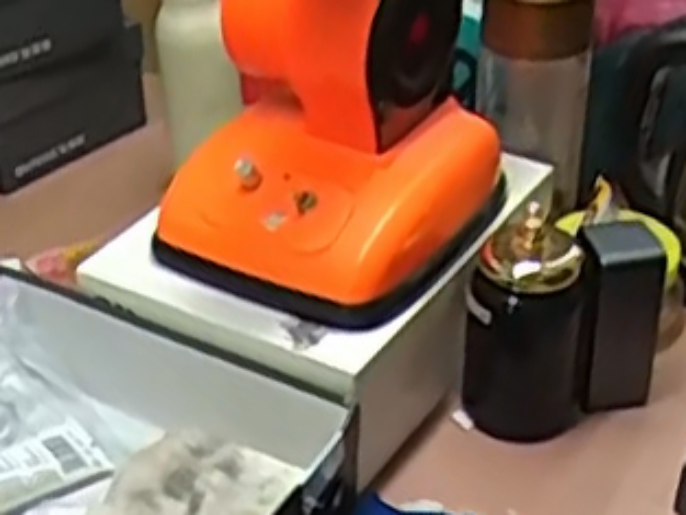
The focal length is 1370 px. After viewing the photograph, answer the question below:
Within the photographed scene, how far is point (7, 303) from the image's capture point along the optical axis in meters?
0.943

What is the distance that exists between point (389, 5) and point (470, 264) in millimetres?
173

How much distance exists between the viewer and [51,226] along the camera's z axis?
4.439 feet

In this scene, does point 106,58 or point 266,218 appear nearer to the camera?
point 266,218

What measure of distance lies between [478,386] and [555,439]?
0.064 m

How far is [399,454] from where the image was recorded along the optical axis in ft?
3.028

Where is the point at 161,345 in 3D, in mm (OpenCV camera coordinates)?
(-119, 57, 894)

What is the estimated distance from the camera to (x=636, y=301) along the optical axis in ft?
3.041

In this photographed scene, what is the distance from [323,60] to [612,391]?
311mm

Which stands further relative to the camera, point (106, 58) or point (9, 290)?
point (106, 58)

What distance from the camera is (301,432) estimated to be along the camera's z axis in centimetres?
87.8

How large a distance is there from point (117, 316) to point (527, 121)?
360 millimetres

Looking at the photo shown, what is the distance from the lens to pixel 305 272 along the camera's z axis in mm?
866

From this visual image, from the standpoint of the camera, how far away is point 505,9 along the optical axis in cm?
99.8

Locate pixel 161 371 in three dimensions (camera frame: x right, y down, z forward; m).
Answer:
(-0.121, 0.076, 0.911)

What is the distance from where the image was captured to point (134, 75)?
124.2cm

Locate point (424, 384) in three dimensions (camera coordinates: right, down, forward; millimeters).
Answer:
(56, 88, 946)

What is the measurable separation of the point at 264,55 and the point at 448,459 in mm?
293

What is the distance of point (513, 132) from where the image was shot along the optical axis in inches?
42.39

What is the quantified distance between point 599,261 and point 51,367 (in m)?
0.383
